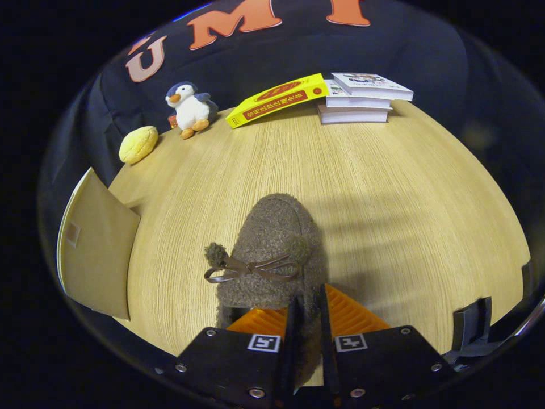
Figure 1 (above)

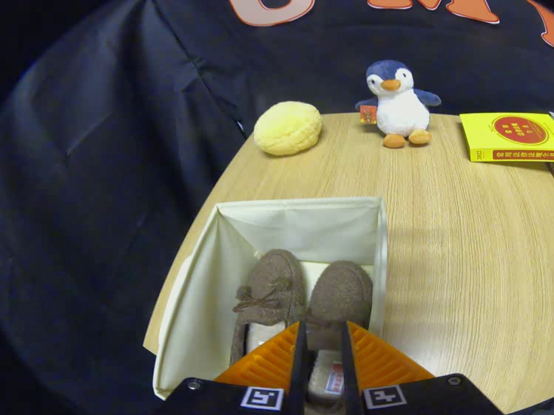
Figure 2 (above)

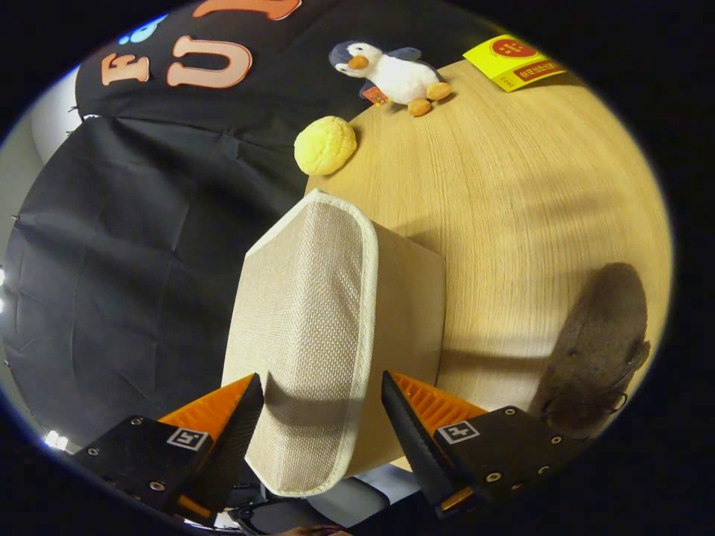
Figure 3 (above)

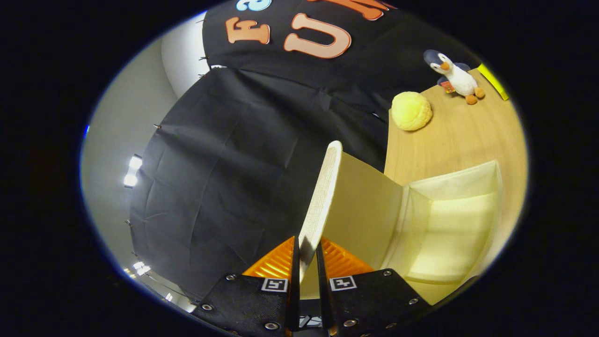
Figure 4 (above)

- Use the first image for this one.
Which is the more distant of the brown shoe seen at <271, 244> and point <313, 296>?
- The brown shoe seen at <271, 244>.
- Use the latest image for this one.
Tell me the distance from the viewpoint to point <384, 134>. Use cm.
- 95.2 cm.
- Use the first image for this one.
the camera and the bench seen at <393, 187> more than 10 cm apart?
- Yes.
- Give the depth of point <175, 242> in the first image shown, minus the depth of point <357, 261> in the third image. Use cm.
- 10.6 cm.
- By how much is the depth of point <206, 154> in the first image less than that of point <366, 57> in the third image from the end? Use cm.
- 14.6 cm.
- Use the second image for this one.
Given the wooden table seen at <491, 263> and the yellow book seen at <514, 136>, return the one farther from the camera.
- The yellow book.
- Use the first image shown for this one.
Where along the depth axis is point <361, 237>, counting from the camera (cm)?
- 18.5 cm.
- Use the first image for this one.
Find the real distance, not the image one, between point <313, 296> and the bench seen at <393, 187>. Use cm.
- 19.7 cm.
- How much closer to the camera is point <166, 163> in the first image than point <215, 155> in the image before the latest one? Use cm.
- 34.5 cm.
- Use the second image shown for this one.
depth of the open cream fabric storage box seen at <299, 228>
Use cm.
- 27.4 cm.
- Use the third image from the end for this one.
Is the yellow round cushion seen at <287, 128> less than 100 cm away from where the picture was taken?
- Yes.
